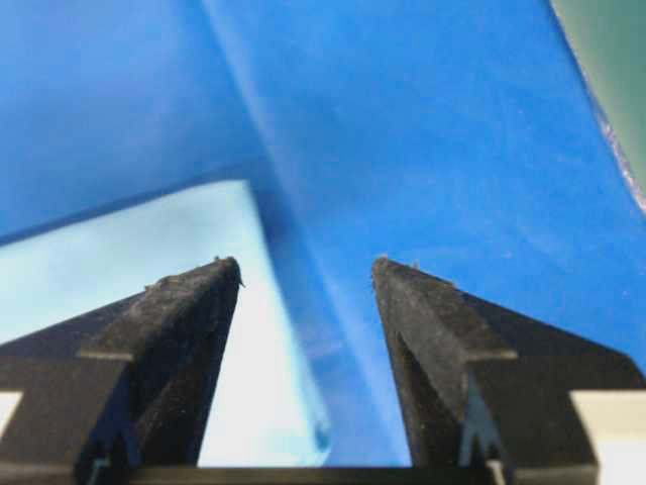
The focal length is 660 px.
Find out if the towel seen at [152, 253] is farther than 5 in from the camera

yes

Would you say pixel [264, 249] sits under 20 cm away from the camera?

no

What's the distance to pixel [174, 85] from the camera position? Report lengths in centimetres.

Around 30.6 cm.

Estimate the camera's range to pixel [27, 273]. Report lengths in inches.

10.9 in or so.

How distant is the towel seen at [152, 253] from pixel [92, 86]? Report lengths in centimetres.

It's about 8.4 cm.

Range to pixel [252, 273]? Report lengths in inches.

11.4 in or so.

